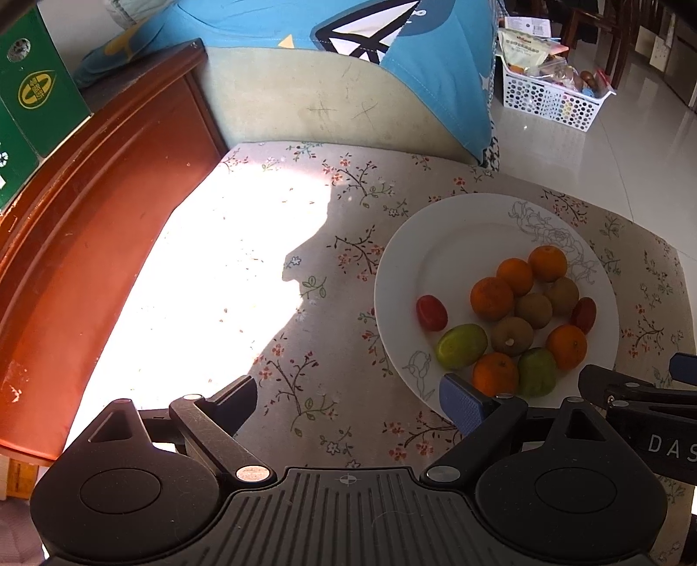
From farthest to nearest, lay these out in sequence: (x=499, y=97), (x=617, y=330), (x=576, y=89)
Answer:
1. (x=499, y=97)
2. (x=576, y=89)
3. (x=617, y=330)

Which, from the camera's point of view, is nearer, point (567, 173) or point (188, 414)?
point (188, 414)

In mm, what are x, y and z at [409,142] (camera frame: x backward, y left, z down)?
(-307, -63, -165)

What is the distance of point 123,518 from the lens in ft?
0.127

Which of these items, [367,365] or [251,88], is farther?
[251,88]

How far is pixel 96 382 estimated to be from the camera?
24.7cm

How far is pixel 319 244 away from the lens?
281mm

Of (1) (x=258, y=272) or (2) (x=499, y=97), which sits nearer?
(1) (x=258, y=272)

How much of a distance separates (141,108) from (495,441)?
0.370m

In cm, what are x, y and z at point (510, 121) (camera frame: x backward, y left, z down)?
(-90.4, -55.7, -62.2)

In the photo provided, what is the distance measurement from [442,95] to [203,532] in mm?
322

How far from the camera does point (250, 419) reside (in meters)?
0.221

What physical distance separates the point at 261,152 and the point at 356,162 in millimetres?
123

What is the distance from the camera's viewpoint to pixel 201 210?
0.326 meters

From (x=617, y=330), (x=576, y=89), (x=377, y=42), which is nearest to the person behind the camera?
(x=617, y=330)

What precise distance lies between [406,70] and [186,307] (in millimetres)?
293

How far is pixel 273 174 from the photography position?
13.17 inches

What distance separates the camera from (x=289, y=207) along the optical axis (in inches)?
12.16

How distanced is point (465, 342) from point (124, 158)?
342 mm

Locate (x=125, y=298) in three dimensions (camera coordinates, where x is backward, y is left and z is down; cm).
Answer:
(-29.3, 24.3, -0.2)

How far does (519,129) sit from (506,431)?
1.143m

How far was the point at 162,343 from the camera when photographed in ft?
0.851

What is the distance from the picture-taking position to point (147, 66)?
222 millimetres
